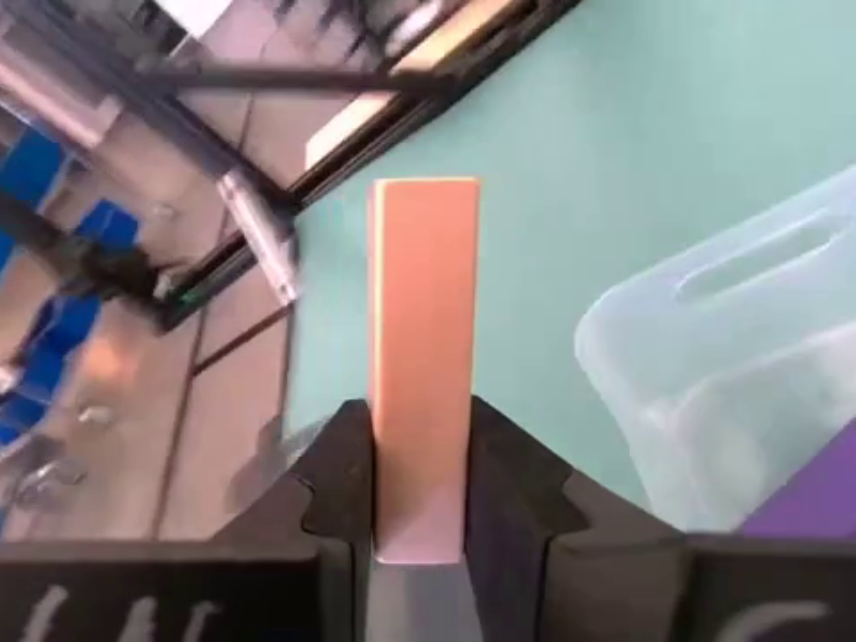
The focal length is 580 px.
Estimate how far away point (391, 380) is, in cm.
8.6
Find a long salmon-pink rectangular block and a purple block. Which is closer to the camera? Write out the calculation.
Long salmon-pink rectangular block: pixel (425, 207), depth ≈ 8.3 cm
Purple block: pixel (853, 484), depth ≈ 20.2 cm
Comparison: 8.3 < 20.2
Closer: long salmon-pink rectangular block
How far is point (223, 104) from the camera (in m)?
0.556
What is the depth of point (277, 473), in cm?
36.3
